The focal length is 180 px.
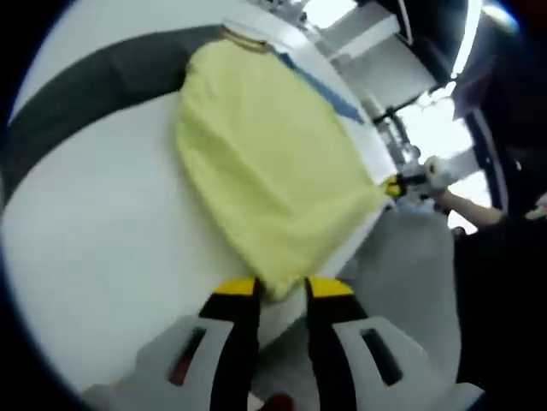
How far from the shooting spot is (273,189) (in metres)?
0.166

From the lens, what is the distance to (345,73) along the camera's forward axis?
11.615ft

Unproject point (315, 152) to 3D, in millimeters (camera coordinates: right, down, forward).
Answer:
(49, -67, 244)

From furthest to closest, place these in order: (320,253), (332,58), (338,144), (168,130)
(332,58) → (338,144) → (320,253) → (168,130)

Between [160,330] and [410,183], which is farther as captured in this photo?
[410,183]

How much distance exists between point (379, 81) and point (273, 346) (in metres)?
5.262

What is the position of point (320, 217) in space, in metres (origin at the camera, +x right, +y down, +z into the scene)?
(0.044, 0.019, 0.197)

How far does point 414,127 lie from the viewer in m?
2.845

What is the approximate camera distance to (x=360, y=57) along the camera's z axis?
336.5 cm

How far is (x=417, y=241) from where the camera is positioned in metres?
0.265

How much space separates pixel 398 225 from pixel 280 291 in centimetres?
32.1

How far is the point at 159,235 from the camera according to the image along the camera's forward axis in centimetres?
9.3

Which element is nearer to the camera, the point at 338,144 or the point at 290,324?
the point at 290,324

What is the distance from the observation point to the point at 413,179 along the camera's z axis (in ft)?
1.077

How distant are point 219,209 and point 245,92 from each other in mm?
147

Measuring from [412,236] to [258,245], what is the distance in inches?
12.17

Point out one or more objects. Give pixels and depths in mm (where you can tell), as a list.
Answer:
- white table (102, 223)
- dark grey template strip (85, 86)
- yellow garment (265, 163): 170 mm

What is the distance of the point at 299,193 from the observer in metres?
0.189
